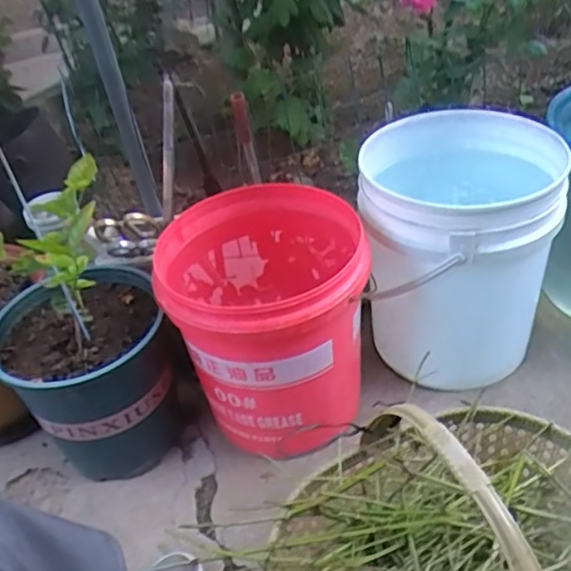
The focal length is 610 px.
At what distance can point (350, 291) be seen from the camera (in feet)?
2.529

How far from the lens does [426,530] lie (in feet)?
2.198

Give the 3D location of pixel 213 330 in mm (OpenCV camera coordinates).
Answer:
(-90, 56, 760)

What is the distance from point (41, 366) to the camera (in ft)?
2.779

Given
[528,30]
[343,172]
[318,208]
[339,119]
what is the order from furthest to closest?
[339,119], [343,172], [528,30], [318,208]

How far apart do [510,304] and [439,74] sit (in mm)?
454

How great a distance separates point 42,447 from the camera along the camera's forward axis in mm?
1016

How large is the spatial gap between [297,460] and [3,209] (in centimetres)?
77.9

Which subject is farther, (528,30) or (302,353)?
(528,30)

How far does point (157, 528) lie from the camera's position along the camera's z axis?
0.891 metres

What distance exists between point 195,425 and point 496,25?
86.7cm

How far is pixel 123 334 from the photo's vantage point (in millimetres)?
854

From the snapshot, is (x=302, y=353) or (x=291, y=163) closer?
(x=302, y=353)

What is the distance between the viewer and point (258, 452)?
0.948 metres

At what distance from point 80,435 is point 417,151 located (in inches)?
26.30

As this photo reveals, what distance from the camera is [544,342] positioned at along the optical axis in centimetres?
106.5

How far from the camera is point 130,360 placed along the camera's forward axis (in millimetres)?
795

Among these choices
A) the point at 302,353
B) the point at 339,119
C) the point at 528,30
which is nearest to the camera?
the point at 302,353

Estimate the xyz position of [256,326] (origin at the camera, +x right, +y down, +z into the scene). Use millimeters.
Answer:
(-35, 50, 740)

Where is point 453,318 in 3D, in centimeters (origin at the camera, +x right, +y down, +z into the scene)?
(24.5, 4.8, 88.8)

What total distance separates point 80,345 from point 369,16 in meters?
1.627

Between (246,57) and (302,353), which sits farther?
(246,57)

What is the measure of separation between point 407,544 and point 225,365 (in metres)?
0.316
